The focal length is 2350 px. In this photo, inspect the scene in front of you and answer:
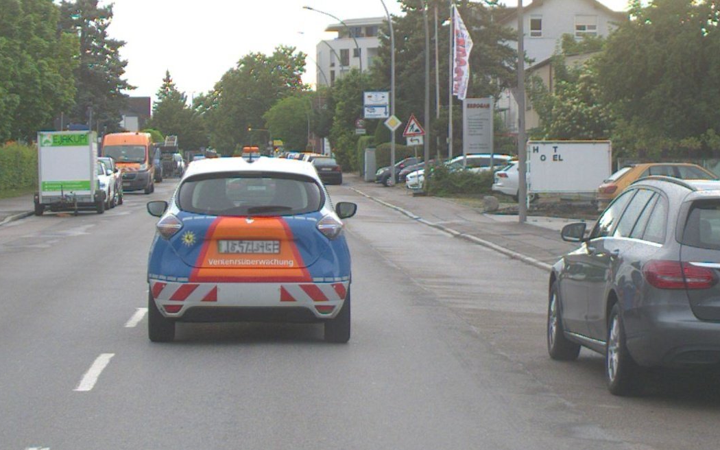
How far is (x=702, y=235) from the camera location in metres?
15.0

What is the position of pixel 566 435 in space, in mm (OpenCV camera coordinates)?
(1155, 1173, 13204)

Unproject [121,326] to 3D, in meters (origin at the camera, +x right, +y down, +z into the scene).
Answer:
(-2.18, 0.92, 21.36)

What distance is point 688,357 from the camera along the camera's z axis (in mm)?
14853

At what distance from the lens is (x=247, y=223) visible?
738 inches

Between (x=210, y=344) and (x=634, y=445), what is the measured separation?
22.4 feet

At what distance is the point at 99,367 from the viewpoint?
18.2 m

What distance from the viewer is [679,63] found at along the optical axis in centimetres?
6651

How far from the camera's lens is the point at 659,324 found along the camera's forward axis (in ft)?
48.7

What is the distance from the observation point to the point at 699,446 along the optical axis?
42.4ft

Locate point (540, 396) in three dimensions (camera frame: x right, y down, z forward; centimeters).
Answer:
(117, 111, 1535)

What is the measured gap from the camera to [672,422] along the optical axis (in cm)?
1423

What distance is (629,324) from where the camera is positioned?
52.0 feet
